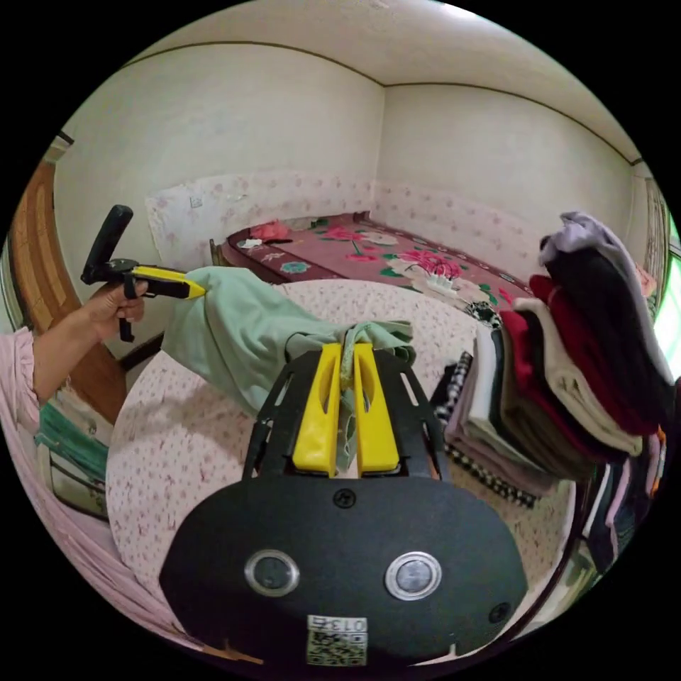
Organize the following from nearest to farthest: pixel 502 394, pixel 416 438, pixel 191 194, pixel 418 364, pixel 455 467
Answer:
1. pixel 416 438
2. pixel 502 394
3. pixel 455 467
4. pixel 418 364
5. pixel 191 194

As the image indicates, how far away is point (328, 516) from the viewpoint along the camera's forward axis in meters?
0.04

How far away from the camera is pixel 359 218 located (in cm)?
228.8

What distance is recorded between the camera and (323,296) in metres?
0.71

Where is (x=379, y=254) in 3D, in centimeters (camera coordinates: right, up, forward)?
(28.4, 68.3, 137.5)

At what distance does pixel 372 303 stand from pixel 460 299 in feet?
2.04

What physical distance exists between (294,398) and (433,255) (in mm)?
1894

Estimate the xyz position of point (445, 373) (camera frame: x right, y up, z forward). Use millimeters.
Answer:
(254, -66, 440)

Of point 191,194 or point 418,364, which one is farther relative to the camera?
point 191,194

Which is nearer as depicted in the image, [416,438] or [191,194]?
[416,438]

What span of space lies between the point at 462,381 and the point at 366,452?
420 millimetres

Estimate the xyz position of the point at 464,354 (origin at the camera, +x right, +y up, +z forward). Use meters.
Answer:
(0.329, -0.021, 0.469)

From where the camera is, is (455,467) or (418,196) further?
(418,196)

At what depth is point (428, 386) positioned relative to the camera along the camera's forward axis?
0.45 metres

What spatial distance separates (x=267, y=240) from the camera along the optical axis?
4.736ft

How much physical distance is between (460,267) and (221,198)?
2.09 meters

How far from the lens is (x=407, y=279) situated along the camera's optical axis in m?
1.07

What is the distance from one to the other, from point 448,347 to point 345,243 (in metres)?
1.31

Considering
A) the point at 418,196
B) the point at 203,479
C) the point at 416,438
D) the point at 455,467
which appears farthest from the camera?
the point at 418,196

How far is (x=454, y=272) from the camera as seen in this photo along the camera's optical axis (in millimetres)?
1296

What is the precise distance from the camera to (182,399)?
36.8 cm

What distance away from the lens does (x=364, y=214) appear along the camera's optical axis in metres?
2.31

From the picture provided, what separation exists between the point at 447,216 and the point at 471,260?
24.59 inches
